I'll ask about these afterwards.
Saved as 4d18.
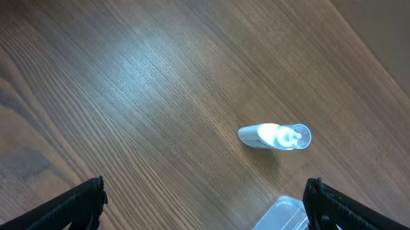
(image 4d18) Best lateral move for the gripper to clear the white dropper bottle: left.
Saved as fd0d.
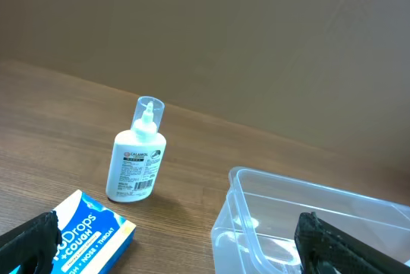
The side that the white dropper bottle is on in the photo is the left.
